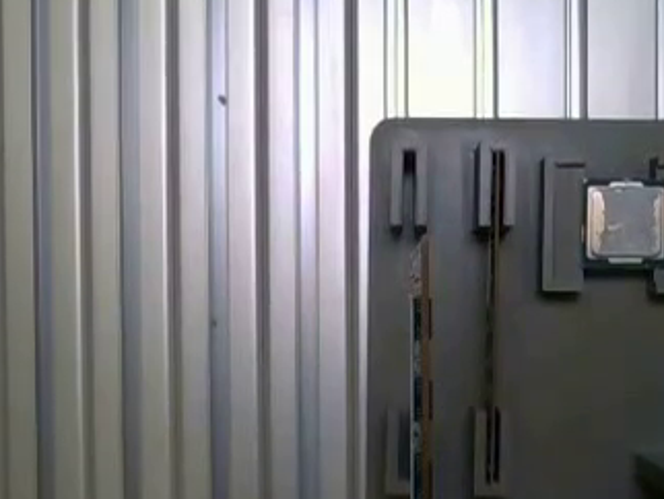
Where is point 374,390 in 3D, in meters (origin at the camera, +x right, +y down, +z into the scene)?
(0.018, 0.061, 0.348)

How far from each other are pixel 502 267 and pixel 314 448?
0.113 metres

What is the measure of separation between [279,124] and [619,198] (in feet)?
0.487

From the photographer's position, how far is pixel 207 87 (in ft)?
1.220

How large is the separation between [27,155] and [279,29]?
12.5cm

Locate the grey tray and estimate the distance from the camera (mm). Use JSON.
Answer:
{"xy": [609, 446], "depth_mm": 337}

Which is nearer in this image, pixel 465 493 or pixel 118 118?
pixel 465 493

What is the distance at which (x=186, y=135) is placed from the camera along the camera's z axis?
370 mm

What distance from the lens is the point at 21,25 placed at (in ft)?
1.248

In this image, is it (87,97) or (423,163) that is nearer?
(423,163)

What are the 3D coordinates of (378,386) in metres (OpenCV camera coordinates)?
(0.020, 0.059, 0.348)

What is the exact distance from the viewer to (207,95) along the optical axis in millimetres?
371

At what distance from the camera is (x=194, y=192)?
0.367 m

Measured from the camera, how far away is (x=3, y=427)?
0.364 meters

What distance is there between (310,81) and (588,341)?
0.542 feet

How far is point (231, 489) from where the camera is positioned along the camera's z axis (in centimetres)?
35.4

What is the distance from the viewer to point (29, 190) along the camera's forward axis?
0.373 m

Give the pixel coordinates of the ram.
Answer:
(421,423)
